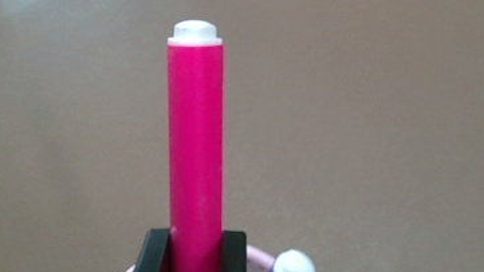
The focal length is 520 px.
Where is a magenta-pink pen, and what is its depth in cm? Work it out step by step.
Location: (196, 51)
Opposite edges: (170, 191), (221, 191)
Size in pixels = 221 - 170 = 51 px
Real size ≈ 1.4 cm
Depth = focal length * real size / size in pixels = 520 * 1.4 / 51 = 14.3 cm
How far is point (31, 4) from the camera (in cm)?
47.0
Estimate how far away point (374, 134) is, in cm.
34.4
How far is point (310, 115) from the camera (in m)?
0.359
